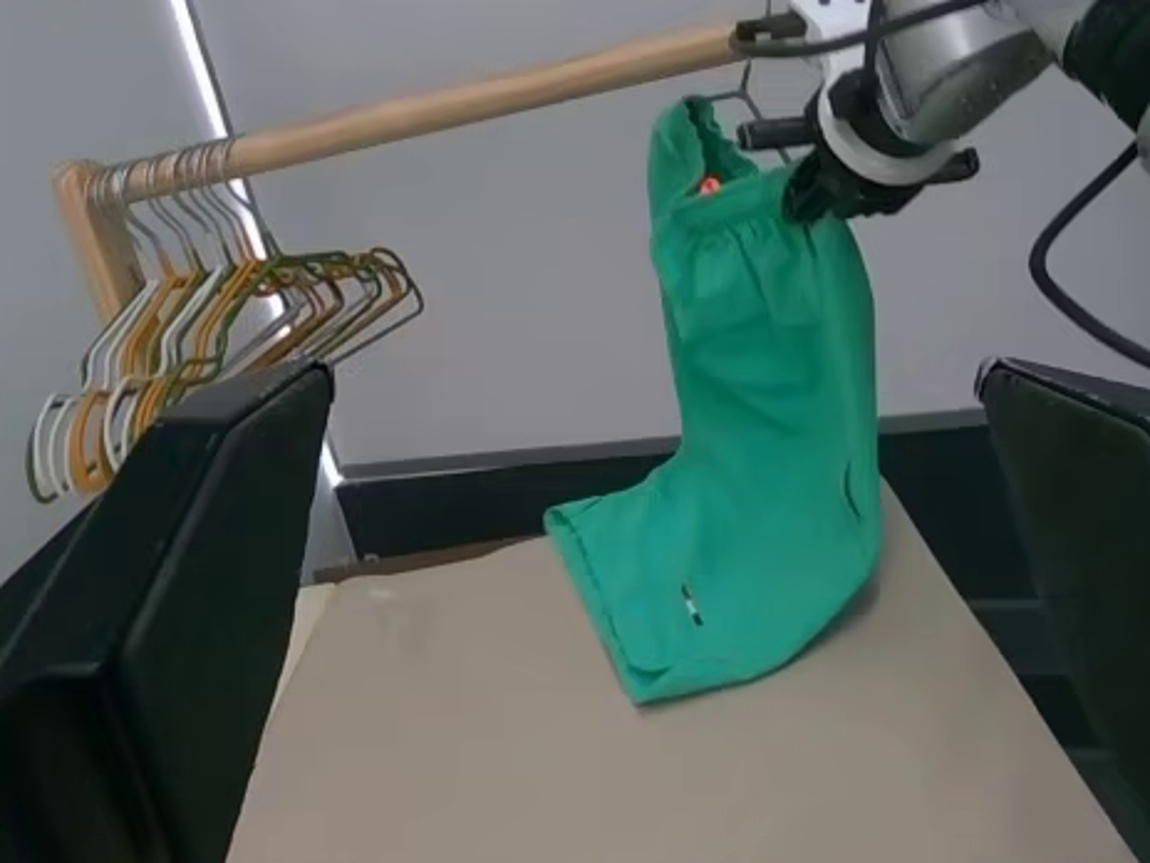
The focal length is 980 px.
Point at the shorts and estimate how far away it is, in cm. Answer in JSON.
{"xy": [754, 437], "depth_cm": 61.3}
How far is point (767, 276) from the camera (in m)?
0.561
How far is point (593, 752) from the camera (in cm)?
45.8
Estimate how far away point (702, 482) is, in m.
0.639
